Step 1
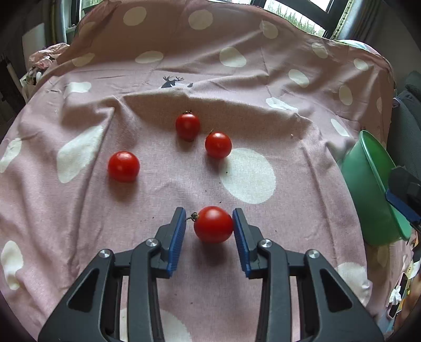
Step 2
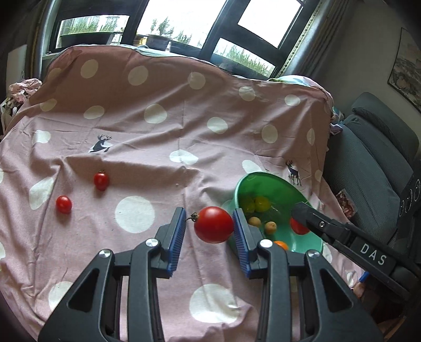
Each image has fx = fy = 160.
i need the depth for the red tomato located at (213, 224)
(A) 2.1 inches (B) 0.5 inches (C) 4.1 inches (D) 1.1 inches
C
